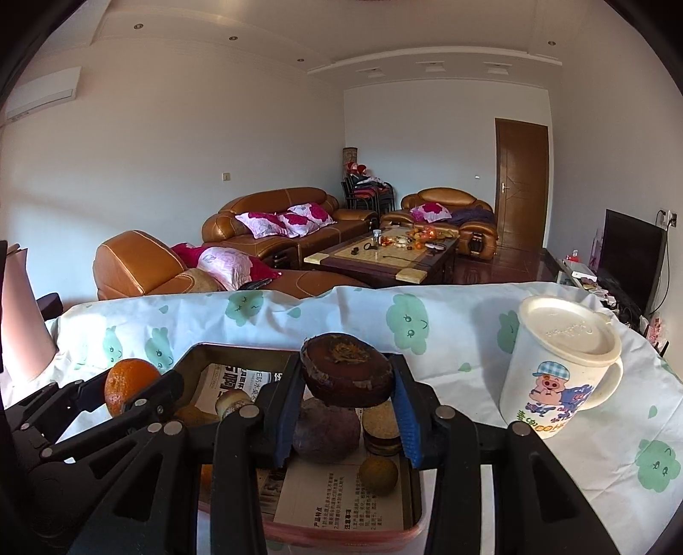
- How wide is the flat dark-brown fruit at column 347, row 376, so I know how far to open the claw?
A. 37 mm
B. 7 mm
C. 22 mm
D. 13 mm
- A.
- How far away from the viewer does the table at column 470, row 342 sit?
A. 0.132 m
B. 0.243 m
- B.
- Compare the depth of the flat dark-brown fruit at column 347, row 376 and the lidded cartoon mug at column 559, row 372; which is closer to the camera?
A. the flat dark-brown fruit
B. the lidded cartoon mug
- A.
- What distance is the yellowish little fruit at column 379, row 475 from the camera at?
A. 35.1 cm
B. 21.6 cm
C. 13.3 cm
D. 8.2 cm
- C.
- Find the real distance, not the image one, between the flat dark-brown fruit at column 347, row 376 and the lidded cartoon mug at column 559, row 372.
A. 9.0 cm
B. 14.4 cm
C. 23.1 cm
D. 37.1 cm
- B.
